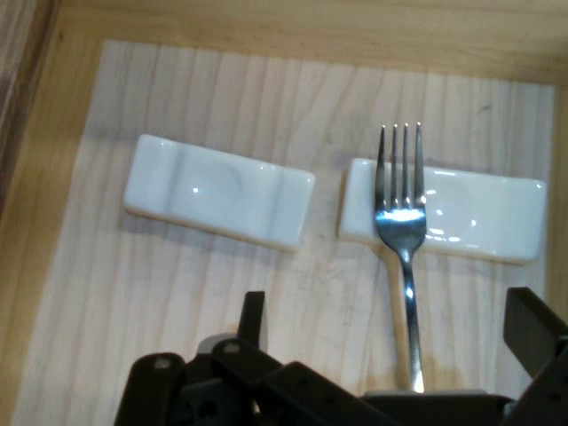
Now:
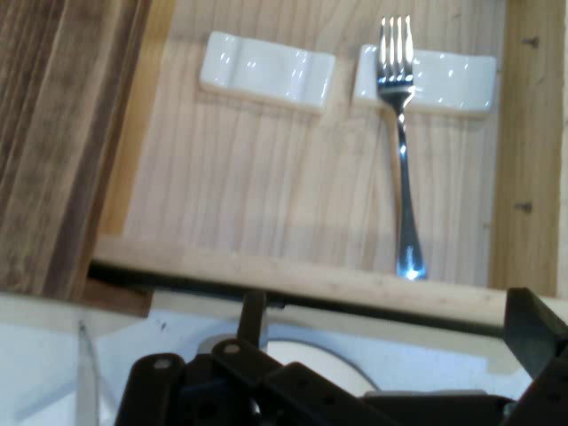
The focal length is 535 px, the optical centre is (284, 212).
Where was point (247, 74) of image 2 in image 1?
[191, 196]
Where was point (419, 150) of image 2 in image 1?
[433, 309]
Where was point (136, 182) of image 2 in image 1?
[31, 349]
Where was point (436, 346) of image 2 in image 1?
out of view
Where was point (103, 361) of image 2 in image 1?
out of view
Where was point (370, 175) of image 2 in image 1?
[365, 344]
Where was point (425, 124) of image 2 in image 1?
[442, 269]
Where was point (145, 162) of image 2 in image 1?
[46, 319]
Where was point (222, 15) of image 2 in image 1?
[160, 103]
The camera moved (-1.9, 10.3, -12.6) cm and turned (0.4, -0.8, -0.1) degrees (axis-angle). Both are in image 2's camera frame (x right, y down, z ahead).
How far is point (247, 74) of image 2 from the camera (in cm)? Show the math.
Same point in image 1: (191, 196)
Lens distortion: small
Corrected for the turn = (191, 196) rotated by (-0.4, 0.8, 0.1) degrees = (199, 200)
Shift in y = 200 - 74 = 126 px
Pixels from centre = 200 - 212 = -12 px
Depth = (focal length · move down - pixels from centre · move ahead) / shift = (535 · 10.3 - (-12) · (-12.6)) / 126 = (5510.5 - 151.2) / 126 = 5359.3 / 126 = 42.5 cm
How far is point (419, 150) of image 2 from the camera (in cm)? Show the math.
Same point in image 1: (433, 309)
Lens distortion: small
Corrected for the turn = (433, 309) rotated by (-0.4, 0.8, 0.1) degrees = (441, 314)
Shift in y = 314 - 150 = 164 px
Pixels from centre = 314 - 212 = 102 px
Depth = (focal length · move down - pixels from centre · move ahead) / shift = (535 · 10.3 - 102 · (-12.6)) / 164 = (5510.5 - (-1285.2)) / 164 = 6795.7 / 164 = 41.4 cm
